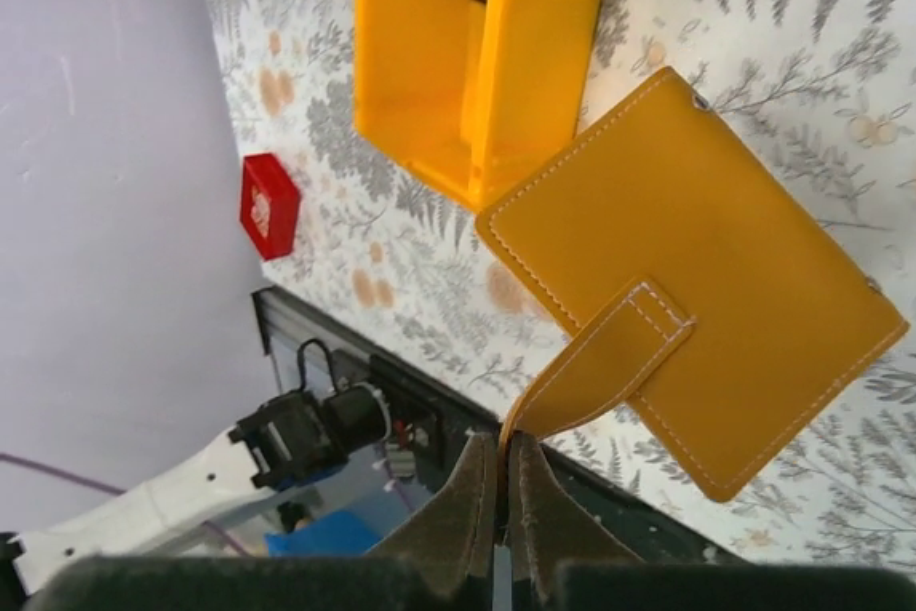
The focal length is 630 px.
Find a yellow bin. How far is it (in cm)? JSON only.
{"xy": [502, 119], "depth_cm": 30.4}
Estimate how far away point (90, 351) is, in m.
0.728
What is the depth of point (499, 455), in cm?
12.9
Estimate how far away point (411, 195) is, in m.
0.501
